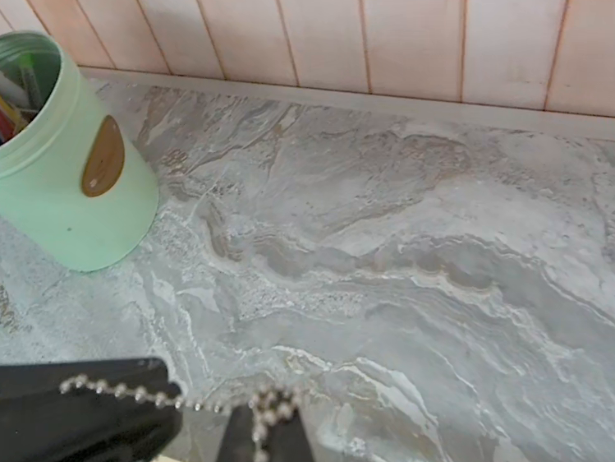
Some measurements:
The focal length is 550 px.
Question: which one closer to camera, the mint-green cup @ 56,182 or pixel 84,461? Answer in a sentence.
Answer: Between the mint-green cup @ 56,182 and pixel 84,461, the one more in the foreground is pixel 84,461.

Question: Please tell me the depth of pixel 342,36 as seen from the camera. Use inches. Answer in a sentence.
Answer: Pixel 342,36 lies at roughly 16.9 in from the camera.

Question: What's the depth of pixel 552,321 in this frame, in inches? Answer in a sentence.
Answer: The camera is separated from pixel 552,321 by 14.7 in.

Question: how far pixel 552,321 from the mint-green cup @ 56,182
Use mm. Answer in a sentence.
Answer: Measured point to point, pixel 552,321 and the mint-green cup @ 56,182 are 329 mm apart.

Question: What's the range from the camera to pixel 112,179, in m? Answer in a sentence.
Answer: Relative to the camera, pixel 112,179 sits at a depth of 0.394 m.

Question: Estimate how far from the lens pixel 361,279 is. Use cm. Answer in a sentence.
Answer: Pixel 361,279 sits 40.9 cm from the camera.

